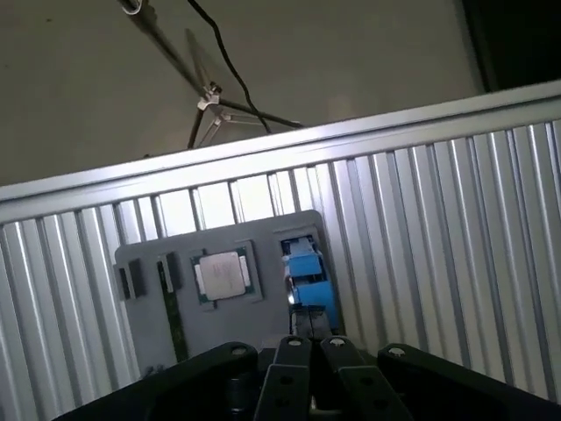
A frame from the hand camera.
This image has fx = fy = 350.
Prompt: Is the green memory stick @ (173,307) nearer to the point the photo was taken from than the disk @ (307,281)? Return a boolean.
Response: false

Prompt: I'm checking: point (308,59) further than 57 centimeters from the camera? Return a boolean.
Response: true

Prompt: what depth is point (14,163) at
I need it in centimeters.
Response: 118.7 centimeters

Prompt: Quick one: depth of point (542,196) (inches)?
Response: 13.6 inches

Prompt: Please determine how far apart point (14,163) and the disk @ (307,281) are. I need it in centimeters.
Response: 137.8 centimeters

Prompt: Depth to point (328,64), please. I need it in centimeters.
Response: 114.6 centimeters

